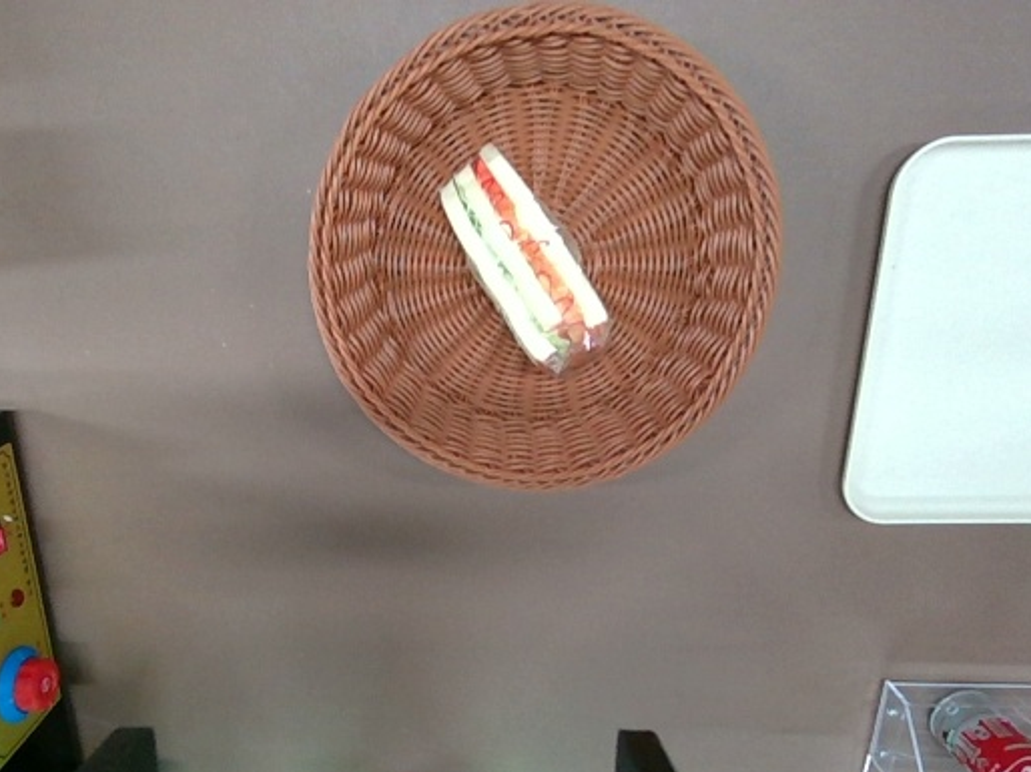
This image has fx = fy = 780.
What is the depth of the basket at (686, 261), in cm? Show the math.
True size ≈ 28.9 cm
Edge pixels: (311, 246), (779, 246)
Size in the image = 779 - 311 = 468 px
Distance = focal length × true size / size in the image = 780 × 28.9 / 468 = 48.2 cm
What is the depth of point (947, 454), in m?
0.57
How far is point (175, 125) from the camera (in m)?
0.52
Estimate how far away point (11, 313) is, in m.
0.57
